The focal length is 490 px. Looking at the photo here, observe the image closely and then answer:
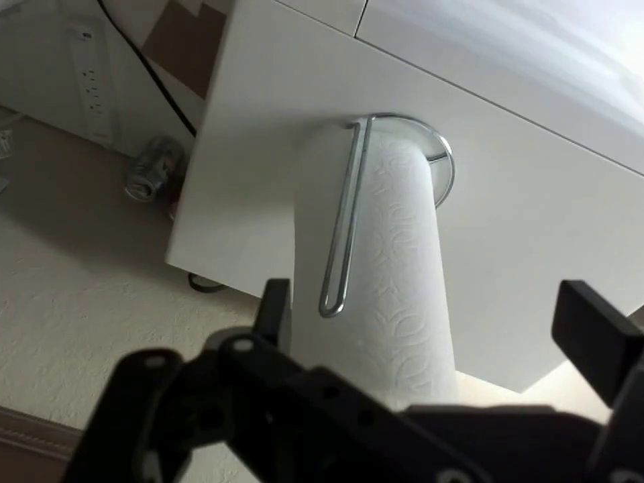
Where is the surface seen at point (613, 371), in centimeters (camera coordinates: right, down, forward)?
(7.6, 3.4, 12.7)

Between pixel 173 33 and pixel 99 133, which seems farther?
pixel 99 133

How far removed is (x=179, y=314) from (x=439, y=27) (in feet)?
1.739

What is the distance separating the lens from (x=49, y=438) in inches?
21.93

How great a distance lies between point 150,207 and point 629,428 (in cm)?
84.0

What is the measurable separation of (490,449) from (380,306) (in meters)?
0.190

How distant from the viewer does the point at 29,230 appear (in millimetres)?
733

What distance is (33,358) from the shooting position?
61.6cm

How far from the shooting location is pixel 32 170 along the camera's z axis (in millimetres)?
805

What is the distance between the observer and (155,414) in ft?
0.303

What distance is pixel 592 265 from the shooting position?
0.527 metres

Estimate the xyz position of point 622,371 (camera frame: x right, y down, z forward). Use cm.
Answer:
(7.7, 3.3, 12.5)

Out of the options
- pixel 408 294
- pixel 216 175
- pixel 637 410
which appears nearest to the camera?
pixel 637 410

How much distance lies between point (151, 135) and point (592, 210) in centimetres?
69.4

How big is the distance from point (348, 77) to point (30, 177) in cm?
60.9

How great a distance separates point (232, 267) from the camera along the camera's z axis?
1.988 ft

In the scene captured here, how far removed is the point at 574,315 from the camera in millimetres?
146

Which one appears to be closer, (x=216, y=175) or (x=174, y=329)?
(x=216, y=175)

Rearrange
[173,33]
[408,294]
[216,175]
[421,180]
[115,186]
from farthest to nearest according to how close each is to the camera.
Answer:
[115,186], [173,33], [216,175], [421,180], [408,294]

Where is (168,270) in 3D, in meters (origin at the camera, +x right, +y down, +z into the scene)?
(-0.240, 0.045, 0.773)

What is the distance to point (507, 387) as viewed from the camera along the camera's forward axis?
690mm

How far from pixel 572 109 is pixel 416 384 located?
0.315m
